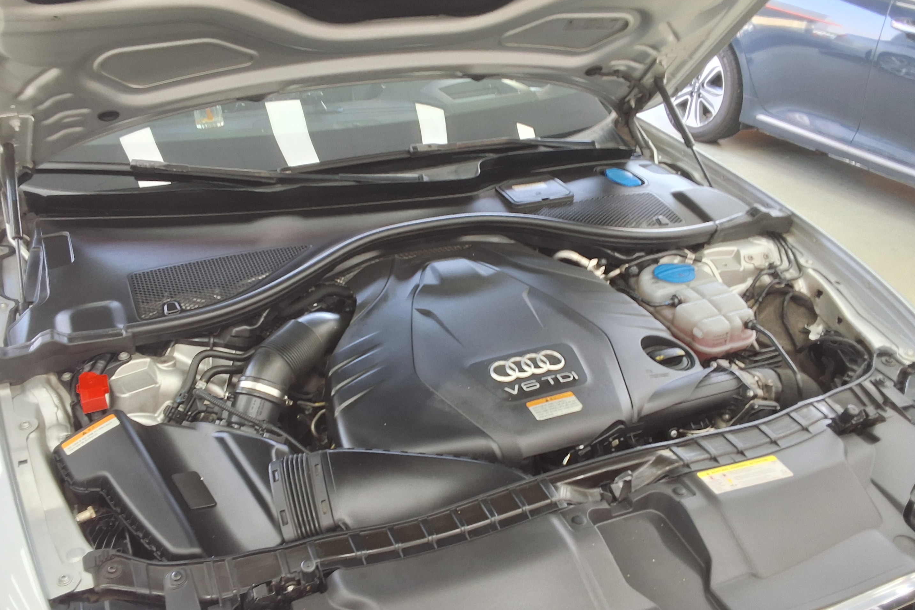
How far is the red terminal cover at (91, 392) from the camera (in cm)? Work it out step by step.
Edges: (90, 371), (90, 413)
Actual size: about 6.1 cm
Size in pixels = 413 - 371 = 42 px
Focal length: about 850 px
Depth = focal length * actual size / size in pixels = 850 * 6.1 / 42 = 123.5 cm
